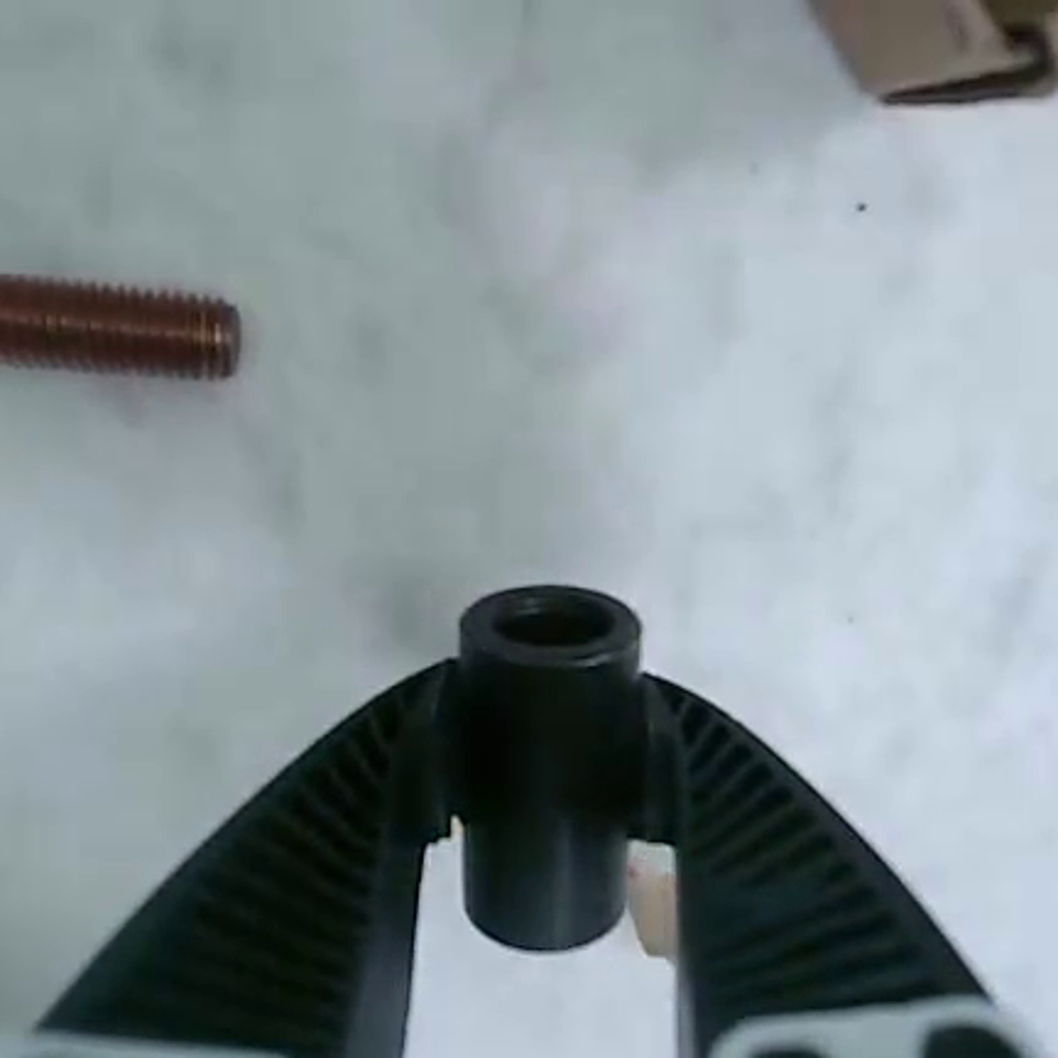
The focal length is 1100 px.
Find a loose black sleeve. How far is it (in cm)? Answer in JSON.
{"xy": [547, 799], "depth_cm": 12.2}
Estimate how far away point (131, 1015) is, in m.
0.082
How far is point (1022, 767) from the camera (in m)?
0.166
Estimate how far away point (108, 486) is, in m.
0.144
